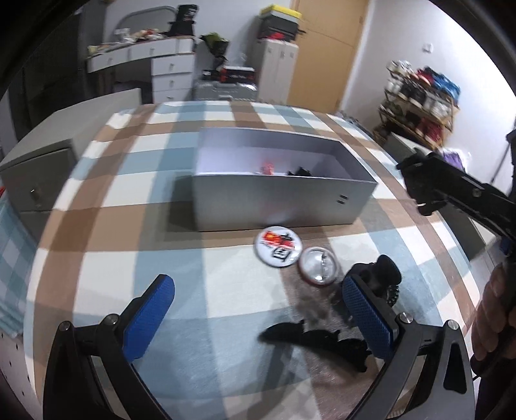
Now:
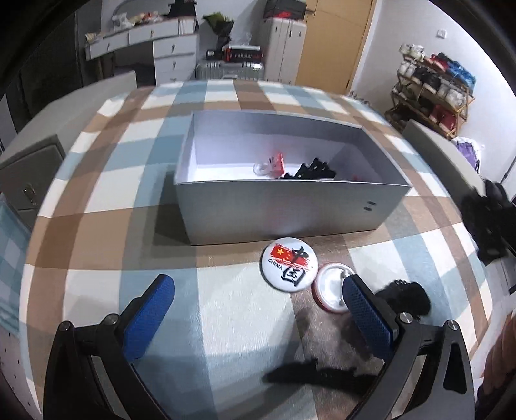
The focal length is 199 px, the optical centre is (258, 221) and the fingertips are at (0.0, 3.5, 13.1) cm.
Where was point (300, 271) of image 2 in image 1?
[287, 250]
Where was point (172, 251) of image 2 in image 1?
[182, 236]
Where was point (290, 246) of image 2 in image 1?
[278, 232]
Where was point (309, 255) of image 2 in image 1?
[294, 239]
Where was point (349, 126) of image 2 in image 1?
[328, 140]
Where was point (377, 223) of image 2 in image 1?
[353, 218]
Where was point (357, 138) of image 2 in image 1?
[335, 150]
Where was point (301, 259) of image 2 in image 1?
[287, 242]
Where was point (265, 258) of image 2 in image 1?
[258, 240]
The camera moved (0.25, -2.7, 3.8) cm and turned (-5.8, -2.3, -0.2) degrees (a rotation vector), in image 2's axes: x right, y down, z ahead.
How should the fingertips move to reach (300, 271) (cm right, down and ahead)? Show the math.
Match in image 1: (287, 250)
Lens distortion: small
Without the rotation = (287, 250) rotated by (5.8, 2.3, 0.2) degrees = (295, 230)
Parallax in y = 230 - 271 = -41 px
Pixels from centre = 230 - 221 = 9 px
Depth = (focal length * move down - pixels from centre * move ahead) / parallax = (199 * (-2.7) - 9 * 3.8) / (-41) = (-537.3 - 34.2) / (-41) = -571.5 / (-41) = 13.9 cm
Right of the camera ~ 3.1 cm
Down from the camera ~ 3.6 cm
From the fingertips = (right, down, depth) - fingertips = (3.1, 3.6, 13.9) - (0.0, 3.5, 13.1) = (3.1, 0.1, 0.8) cm
Between the fingers? maybe
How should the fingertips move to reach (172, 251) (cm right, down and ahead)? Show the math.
Match in image 1: (182, 236)
Lens distortion: small
Without the rotation = (182, 236) rotated by (5.8, 2.3, 0.2) degrees = (191, 216)
Parallax in y = 216 - 251 = -35 px
Pixels from centre = 216 - 221 = -5 px
Depth = (focal length * move down - pixels from centre * move ahead) / parallax = (199 * (-2.7) - (-5) * 3.8) / (-35) = (-537.3 - (-19)) / (-35) = -518.3 / (-35) = 14.8 cm
Right of the camera ~ -6.9 cm
Down from the camera ~ 2.5 cm
From the fingertips = (right, down, depth) - fingertips = (-6.9, 2.5, 14.8) - (0.0, 3.5, 13.1) = (-6.9, -1.0, 1.7) cm
Between the fingers? no
